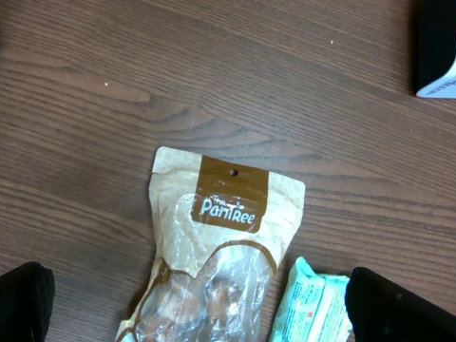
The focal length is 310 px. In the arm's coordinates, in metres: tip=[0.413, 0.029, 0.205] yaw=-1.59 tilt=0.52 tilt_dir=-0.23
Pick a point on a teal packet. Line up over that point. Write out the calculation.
Teal packet: at (313, 321)
Spot straight below the gripper: (170, 219)
Gap right in the image ≈ 0.135 m
Gap up in the image ≈ -0.096 m
Image right, in the arm's axes = (cos(yaw), sin(yaw)) = (cos(-1.59), sin(-1.59)) = (-0.019, -1.000)
Image up, in the arm's axes = (-sin(yaw), cos(yaw)) = (1.000, -0.019)
Move = gap right * image right + gap up * image up = 0.135 * (-0.019, -1.000) + (-0.096) * (1.000, -0.019) = (-0.099, -0.133) m
Target = tip + move = (0.413, 0.029) + (-0.099, -0.133) = (0.314, -0.104) m
Distance to move = sqrt((-0.099)^2 + (-0.133)^2) = 0.166 m
Lined up before the move (within 0.02 m)? 0.166 >= 0.02, so no
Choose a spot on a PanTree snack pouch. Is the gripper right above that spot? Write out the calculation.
PanTree snack pouch: at (228, 205)
Spot straight below the gripper: (170, 219)
Gap right in the image ≈ 0.052 m
Gap up in the image ≈ 0.013 m
Image right, in the arm's axes = (cos(yaw), sin(yaw)) = (cos(-1.59), sin(-1.59)) = (-0.019, -1.000)
Image up, in the arm's axes = (-sin(yaw), cos(yaw)) = (1.000, -0.019)
Move = gap right * image right + gap up * image up = 0.052 * (-0.019, -1.000) + 0.013 * (1.000, -0.019) = (0.012, -0.052) m
Target = tip + move = (0.413, 0.029) + (0.012, -0.052) = (0.425, -0.023) m
Distance to move = sqrt(0.012^2 + (-0.052)^2) = 0.053 m
Lined up (within 0.02 m)? 0.053 >= 0.02, so no
